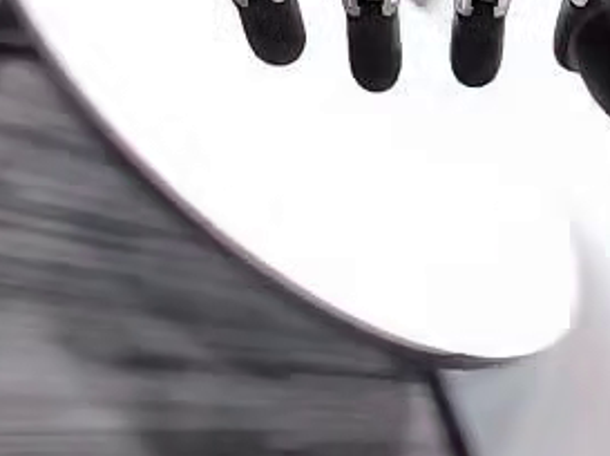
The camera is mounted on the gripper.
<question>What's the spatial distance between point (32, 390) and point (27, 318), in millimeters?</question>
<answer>That's roughly 79 mm.</answer>
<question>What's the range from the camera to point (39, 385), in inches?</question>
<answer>Close to 29.0 in.</answer>
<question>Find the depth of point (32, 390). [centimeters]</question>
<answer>73.2 cm or so.</answer>
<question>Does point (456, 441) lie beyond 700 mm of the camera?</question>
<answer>Yes</answer>
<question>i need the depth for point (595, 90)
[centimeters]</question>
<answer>Maybe 7.0 cm.</answer>
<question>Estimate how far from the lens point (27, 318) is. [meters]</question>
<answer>I'd say 0.772 m.</answer>
